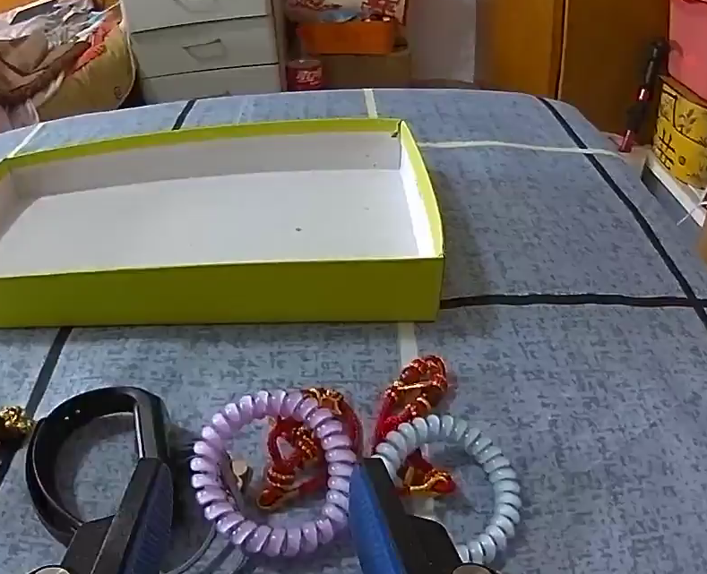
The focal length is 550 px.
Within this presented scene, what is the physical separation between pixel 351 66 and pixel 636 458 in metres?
1.591

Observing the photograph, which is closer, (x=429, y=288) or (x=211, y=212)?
(x=429, y=288)

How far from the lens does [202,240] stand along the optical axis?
28.3 cm

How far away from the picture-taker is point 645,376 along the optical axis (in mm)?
209

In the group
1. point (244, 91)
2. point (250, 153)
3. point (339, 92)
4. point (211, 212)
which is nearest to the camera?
point (211, 212)

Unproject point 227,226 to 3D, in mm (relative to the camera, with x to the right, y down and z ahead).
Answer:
(-68, -34, 295)

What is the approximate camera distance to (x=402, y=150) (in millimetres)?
334

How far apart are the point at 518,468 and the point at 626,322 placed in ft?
0.330

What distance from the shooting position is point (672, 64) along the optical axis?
909 mm

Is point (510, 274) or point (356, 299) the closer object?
point (356, 299)

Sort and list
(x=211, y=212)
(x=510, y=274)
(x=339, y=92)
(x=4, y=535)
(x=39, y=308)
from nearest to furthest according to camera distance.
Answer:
(x=4, y=535), (x=39, y=308), (x=510, y=274), (x=211, y=212), (x=339, y=92)

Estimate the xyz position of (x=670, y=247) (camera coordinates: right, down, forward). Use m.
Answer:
(0.186, -0.026, 0.283)

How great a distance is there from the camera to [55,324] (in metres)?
0.230

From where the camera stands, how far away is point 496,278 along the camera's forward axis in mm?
258

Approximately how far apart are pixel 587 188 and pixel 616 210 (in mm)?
28

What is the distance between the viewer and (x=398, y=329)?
233mm

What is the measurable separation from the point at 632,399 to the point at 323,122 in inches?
9.23

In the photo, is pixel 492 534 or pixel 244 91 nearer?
pixel 492 534

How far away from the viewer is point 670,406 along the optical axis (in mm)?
196

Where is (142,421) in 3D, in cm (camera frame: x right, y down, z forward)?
(-7.0, 4.4, 17.0)

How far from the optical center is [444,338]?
0.751 ft

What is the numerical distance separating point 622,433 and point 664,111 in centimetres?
102.8

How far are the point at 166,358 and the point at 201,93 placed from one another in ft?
4.409
